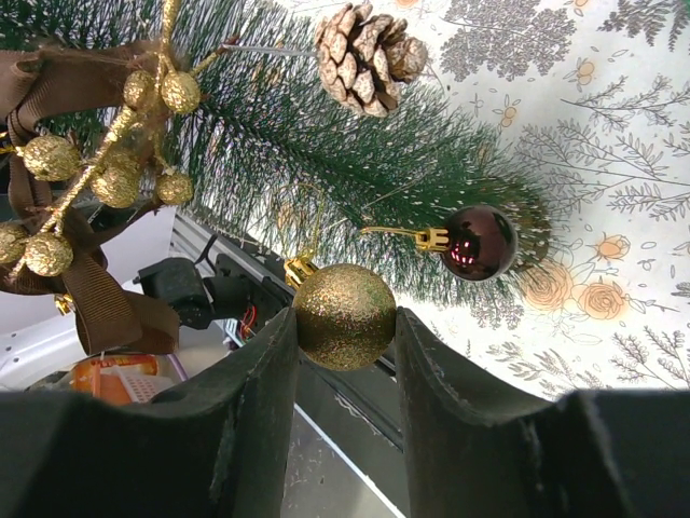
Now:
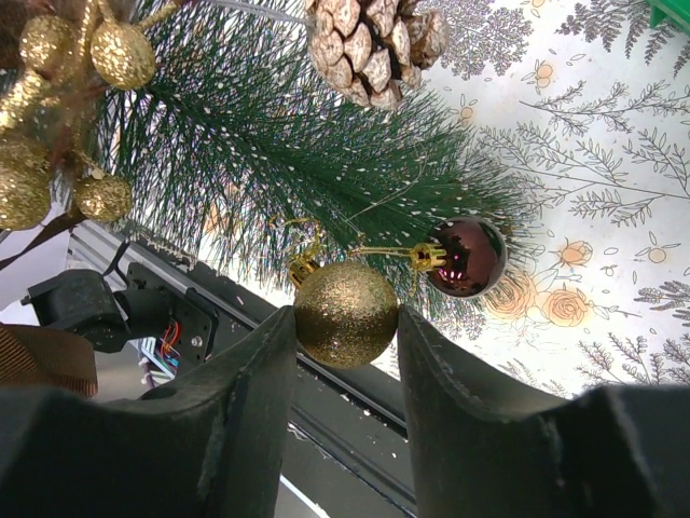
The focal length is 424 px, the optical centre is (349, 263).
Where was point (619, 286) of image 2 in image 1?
[656, 280]
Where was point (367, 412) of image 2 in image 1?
hidden
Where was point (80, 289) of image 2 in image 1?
[177, 274]
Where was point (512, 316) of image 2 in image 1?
[549, 308]
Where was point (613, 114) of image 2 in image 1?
[655, 108]
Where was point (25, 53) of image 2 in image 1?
[126, 96]
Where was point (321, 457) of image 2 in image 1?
[372, 432]
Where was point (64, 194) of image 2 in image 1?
[150, 186]
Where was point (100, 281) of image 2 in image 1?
[192, 267]
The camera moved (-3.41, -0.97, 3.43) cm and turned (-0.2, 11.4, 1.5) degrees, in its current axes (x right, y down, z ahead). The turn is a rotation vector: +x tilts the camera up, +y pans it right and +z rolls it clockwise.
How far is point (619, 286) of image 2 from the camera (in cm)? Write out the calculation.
In image 1: (656, 280)
Lens distortion: small
Corrected for the turn = (656, 280) rotated by (0.2, -11.4, -1.5) degrees = (543, 271)
Parallax in x = 543 - 619 = -76 px
Pixels from centre = 543 - 349 = 194 px
Depth = (focal length * move right - pixels from centre * move ahead) / parallax = (424 * (-3.41) - 194 * 3.43) / (-76) = (-1445.84 - 665.42) / (-76) = -2111.26 / (-76) = 27.8 cm
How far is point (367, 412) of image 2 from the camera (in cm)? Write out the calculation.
In image 1: hidden, so can't triangulate
Depth by eye: about 39.2 cm
